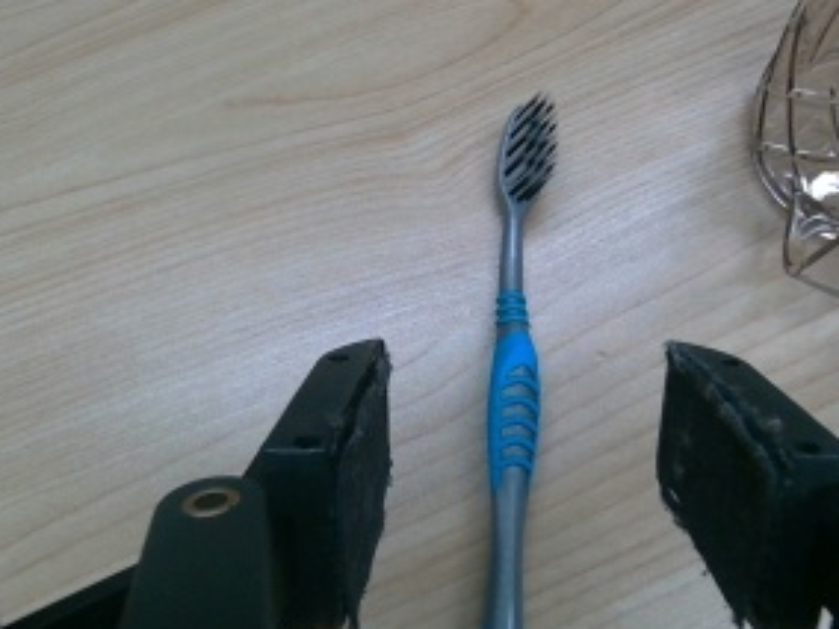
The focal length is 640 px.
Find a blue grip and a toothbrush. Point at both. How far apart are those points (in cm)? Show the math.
Blue grip: at (512, 373), depth ~ 15.3 cm
Toothbrush: at (527, 152), depth ~ 16.8 cm
Gap in the image plane ~ 5.8 cm
Depth gap = 16.8 - 15.3 = 1.5 cm
Straight-line distance = sqrt(gap in the image plane**2 + depth gap**2) = sqrt(5.8**2 + 1.5**2) = 6.0 cm
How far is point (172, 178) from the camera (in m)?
0.186
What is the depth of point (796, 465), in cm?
7.1
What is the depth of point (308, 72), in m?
0.196
